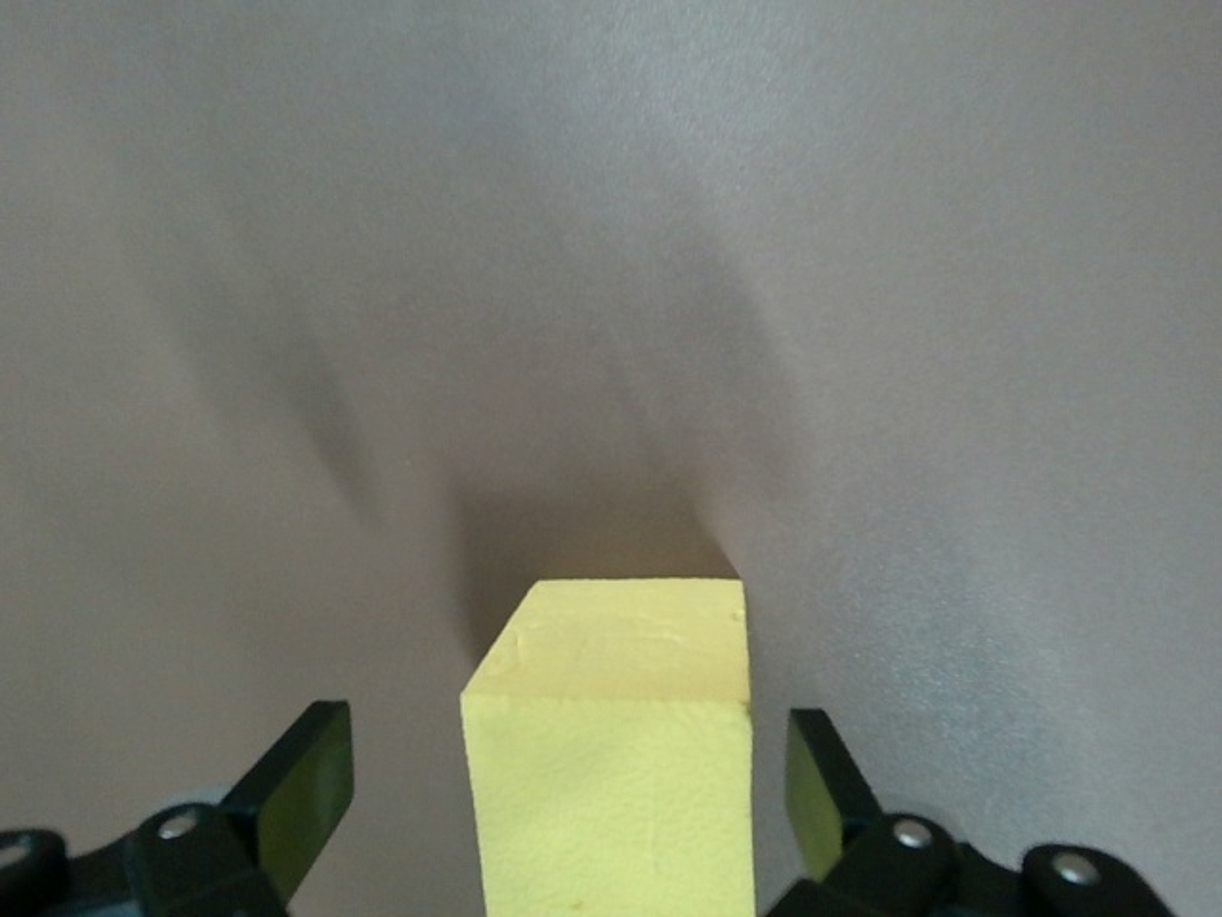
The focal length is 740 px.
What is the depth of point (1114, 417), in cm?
18.4
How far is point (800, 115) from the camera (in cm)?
17.9
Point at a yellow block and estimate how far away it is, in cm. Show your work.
Location: (608, 698)
Edges: (467, 752), (749, 746)
Size in pixels = √((749 - 467)² + (752 - 746)²) = 282 px
Physical size ≈ 5.9 cm
Depth = focal length · physical size / size in pixels = 740 · 5.9 / 282 = 15.5 cm
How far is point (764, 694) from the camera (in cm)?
21.2
